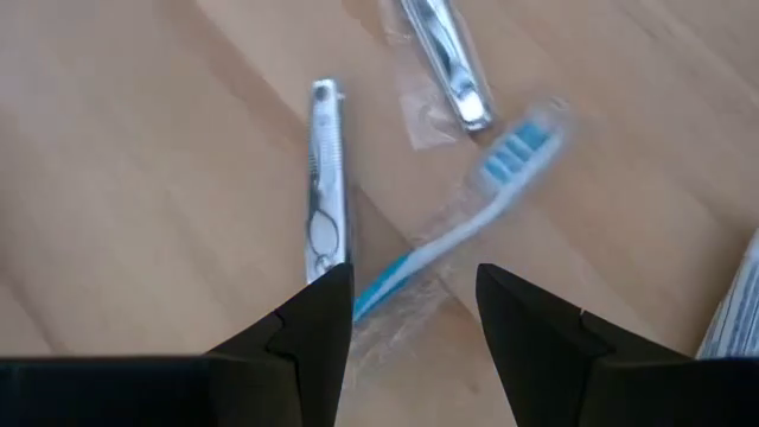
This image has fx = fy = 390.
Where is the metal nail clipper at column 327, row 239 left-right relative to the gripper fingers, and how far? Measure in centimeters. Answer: My estimate is 3.0 centimeters to the left.
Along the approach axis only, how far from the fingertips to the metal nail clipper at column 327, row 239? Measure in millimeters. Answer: About 34 millimeters along the axis.
